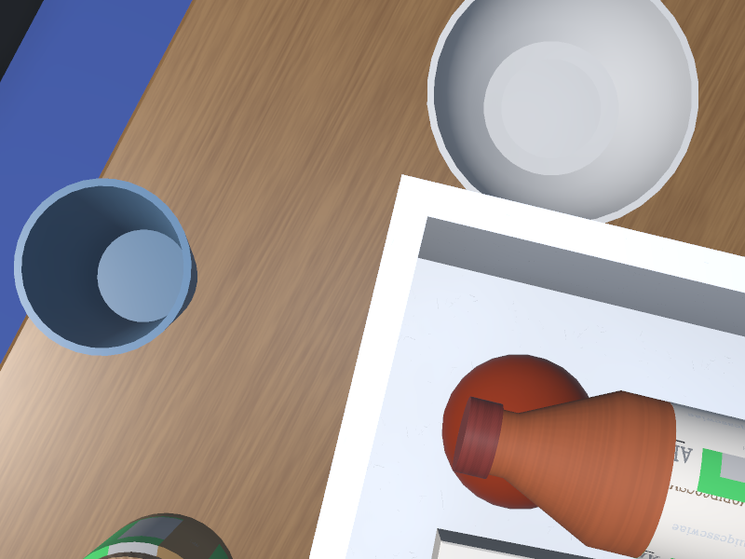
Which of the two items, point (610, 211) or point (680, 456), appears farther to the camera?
point (610, 211)

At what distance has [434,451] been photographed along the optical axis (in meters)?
0.605

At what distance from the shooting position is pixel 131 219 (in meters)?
0.583

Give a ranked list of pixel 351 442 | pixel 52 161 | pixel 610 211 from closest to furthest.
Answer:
1. pixel 351 442
2. pixel 610 211
3. pixel 52 161

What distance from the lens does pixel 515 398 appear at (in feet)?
1.784

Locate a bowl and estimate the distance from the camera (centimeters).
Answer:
(563, 102), 60.9 centimeters

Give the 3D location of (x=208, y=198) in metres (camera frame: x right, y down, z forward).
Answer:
(-0.076, -0.037, 0.612)

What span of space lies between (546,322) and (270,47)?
0.180 meters

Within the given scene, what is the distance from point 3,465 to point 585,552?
0.270 metres

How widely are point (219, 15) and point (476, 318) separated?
0.184 meters

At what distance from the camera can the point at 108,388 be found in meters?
0.609

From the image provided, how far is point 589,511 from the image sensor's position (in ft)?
1.621

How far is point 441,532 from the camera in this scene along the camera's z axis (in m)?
0.592

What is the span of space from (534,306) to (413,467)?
0.302 ft

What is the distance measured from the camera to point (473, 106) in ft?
1.983

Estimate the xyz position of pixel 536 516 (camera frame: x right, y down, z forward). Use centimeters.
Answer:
(7.5, 10.8, 60.3)

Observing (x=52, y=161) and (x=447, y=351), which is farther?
(x=52, y=161)

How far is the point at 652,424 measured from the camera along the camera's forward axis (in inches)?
19.52
